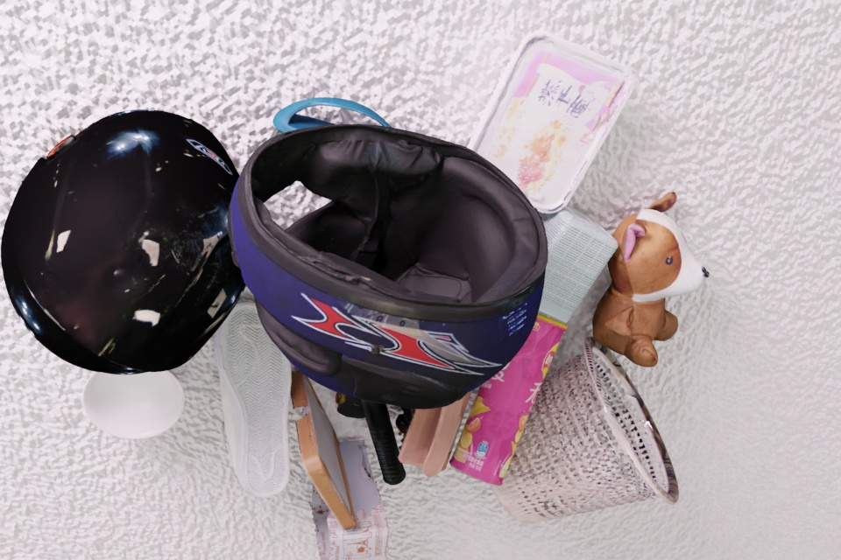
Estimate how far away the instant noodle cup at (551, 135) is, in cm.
85.7
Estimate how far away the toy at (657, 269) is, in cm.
96.0
